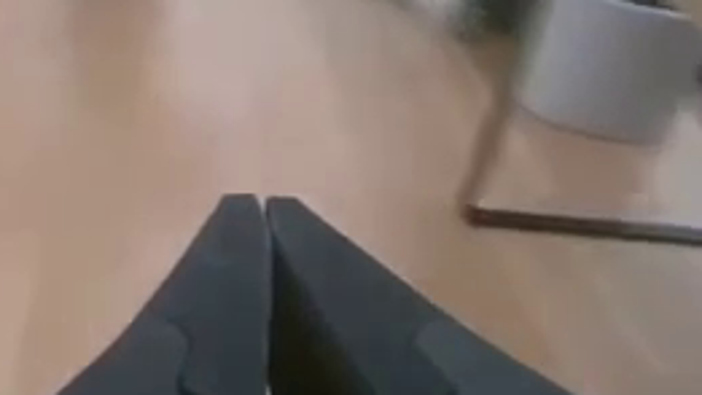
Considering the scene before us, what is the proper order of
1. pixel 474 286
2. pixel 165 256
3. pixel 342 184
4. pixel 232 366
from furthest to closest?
pixel 342 184
pixel 474 286
pixel 165 256
pixel 232 366

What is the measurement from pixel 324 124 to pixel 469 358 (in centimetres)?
37.1

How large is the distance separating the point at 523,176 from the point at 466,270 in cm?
9.0

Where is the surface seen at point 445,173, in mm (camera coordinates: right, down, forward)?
(42, -12, 428)

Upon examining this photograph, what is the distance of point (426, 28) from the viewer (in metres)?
0.568

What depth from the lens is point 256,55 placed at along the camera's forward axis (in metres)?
0.484

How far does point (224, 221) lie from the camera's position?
4.03 inches

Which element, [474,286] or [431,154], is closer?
[474,286]

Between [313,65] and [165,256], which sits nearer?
[165,256]

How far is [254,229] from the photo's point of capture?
9.8cm

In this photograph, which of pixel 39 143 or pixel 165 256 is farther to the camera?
pixel 39 143

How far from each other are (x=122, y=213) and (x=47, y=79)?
11.1 centimetres

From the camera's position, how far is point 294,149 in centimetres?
41.3

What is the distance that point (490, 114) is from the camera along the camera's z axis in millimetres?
489

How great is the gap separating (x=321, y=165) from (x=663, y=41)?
189mm

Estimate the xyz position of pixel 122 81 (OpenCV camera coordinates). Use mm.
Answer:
(-115, -58, 428)

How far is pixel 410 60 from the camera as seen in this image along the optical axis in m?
0.521

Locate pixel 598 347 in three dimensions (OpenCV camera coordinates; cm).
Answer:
(8.8, 5.4, 35.1)

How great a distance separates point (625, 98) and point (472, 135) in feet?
0.273

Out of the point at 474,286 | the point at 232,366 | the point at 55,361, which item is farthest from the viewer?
the point at 474,286

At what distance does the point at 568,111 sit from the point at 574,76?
19 mm

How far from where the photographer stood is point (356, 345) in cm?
7.3

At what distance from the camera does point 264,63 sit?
48.1cm
